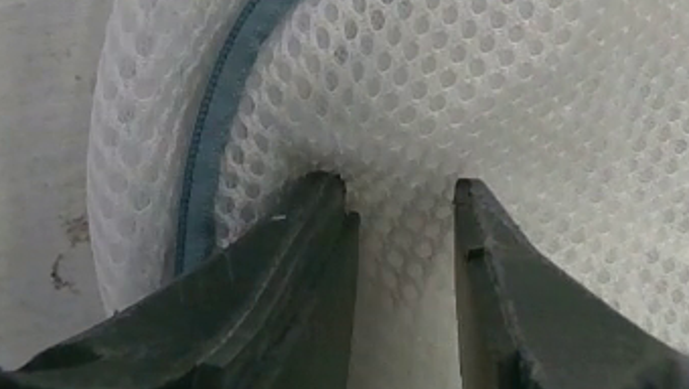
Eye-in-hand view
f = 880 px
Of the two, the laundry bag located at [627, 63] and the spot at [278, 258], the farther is the laundry bag located at [627, 63].
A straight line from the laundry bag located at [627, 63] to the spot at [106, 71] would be 3.4 inches long.
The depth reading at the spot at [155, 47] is 5.2 inches.
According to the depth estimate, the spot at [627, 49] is 5.7 inches from the camera.
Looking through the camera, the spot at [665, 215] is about 6.4 inches away.
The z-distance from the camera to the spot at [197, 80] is 5.2 inches.
